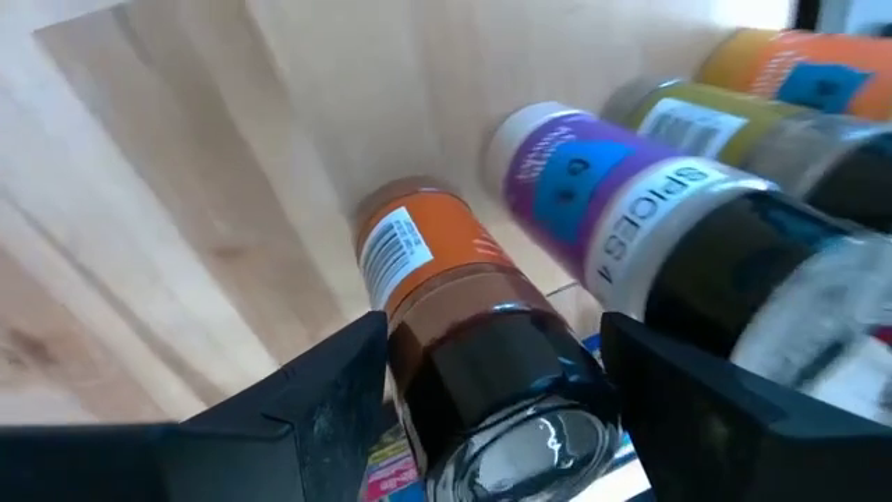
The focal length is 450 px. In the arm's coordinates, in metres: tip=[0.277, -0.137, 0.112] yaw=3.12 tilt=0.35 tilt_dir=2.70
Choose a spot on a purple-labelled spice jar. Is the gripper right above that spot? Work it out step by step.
Purple-labelled spice jar: at (600, 188)
Where the gripper would land: (498, 329)
Offset right in the picture ≈ 0.039 m
Offset up in the picture ≈ 0.024 m
Picture right, in the arm's axes = (cos(yaw), sin(yaw)) = (cos(3.12), sin(3.12)) = (-1.000, 0.022)
Picture up, in the arm's axes = (-sin(yaw), cos(yaw)) = (-0.022, -1.000)
Move = offset right * picture right + offset up * picture up = 0.039 * (-1.000, 0.022) + 0.024 * (-0.022, -1.000) = (-0.040, -0.023) m
Goal = tip + move = (0.277, -0.137) + (-0.040, -0.023) = (0.237, -0.160) m
Length of the move = sqrt((-0.040)^2 + (-0.023)^2) = 0.046 m
Lined up (within 0.02 m)? 0.046 >= 0.02, so no
